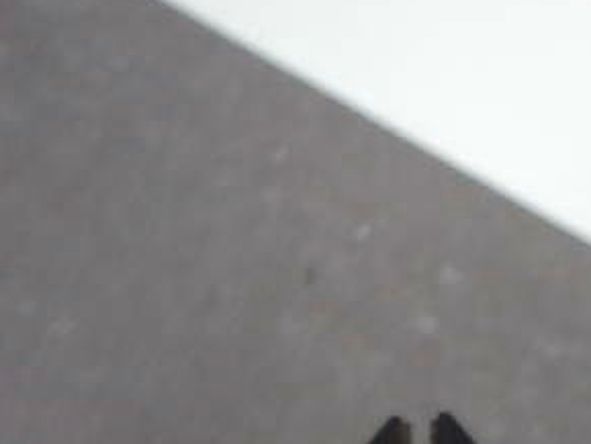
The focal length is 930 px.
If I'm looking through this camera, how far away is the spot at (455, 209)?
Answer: Approx. 70.4cm
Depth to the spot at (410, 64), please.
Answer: Approx. 72.3cm
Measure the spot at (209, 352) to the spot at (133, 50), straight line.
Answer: Approx. 29.2cm
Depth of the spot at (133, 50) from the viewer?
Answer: Approx. 64.3cm
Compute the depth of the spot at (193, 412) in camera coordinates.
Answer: Approx. 38.2cm
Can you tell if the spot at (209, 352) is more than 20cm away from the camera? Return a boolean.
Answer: True
